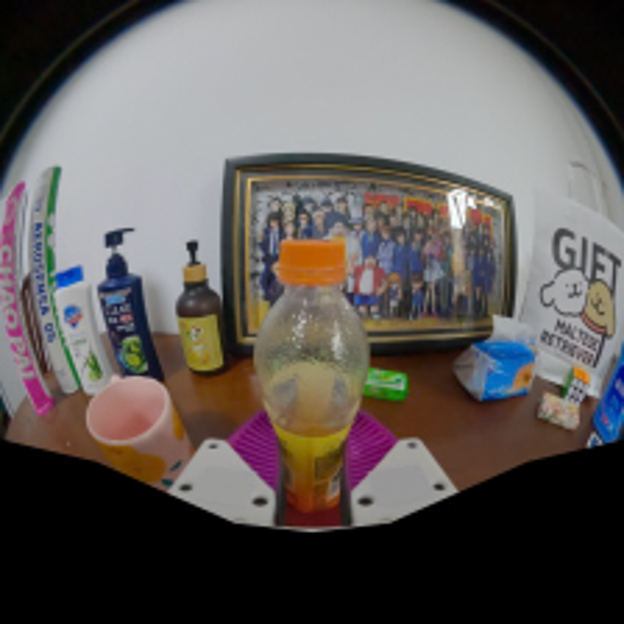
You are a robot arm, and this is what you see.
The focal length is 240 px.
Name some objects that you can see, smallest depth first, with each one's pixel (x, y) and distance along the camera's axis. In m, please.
pink mug: [135, 424], 0.176 m
dark blue pump bottle: [121, 296], 0.251 m
green packet: [388, 385], 0.309 m
brown pump bottle: [199, 310], 0.317 m
framed group photo: [430, 254], 0.403 m

